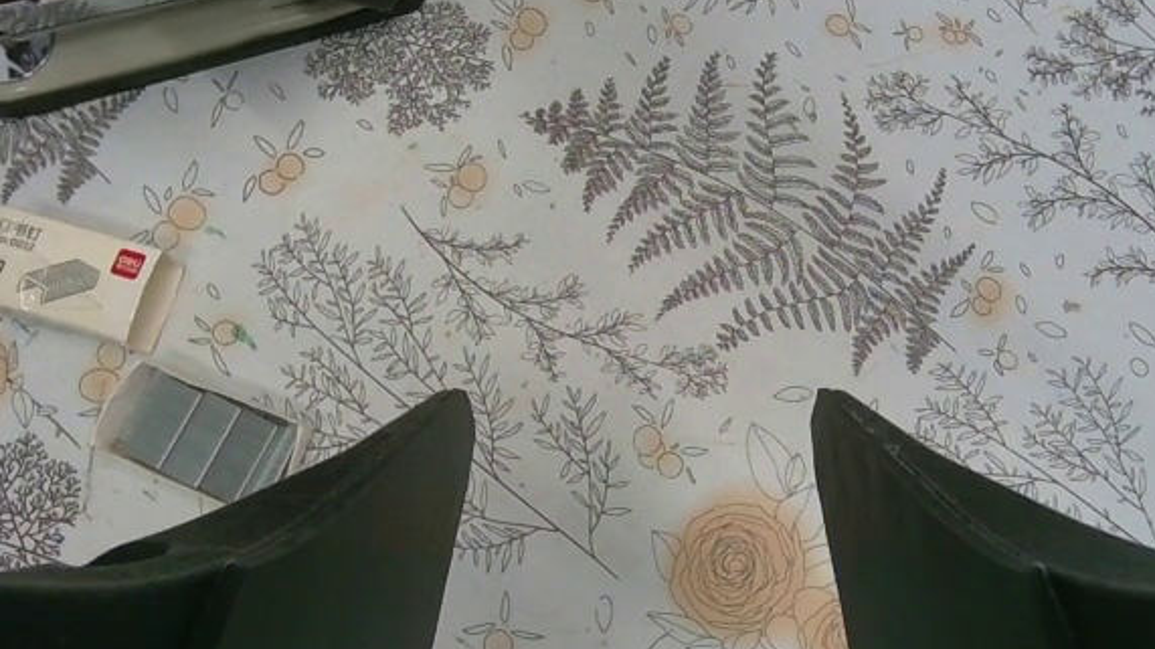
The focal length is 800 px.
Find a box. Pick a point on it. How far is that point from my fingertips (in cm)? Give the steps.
Where the fingertips would meet: pixel (640, 408), depth ≈ 14.9 cm
Box: pixel (73, 277), depth ≈ 23.9 cm
Ahead = object depth - fingertip depth = 23.9 - 14.9 = 9.0 cm
Right of the fingertips ≈ -17.3 cm
Down from the fingertips ≈ -2.8 cm
Straight-line distance = √(ahead² + right² + down²) = √(9.0² + (-17.3)² + (-2.8)²) = 19.7 cm
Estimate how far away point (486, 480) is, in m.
0.250
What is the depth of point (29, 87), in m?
0.260
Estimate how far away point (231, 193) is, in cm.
26.3
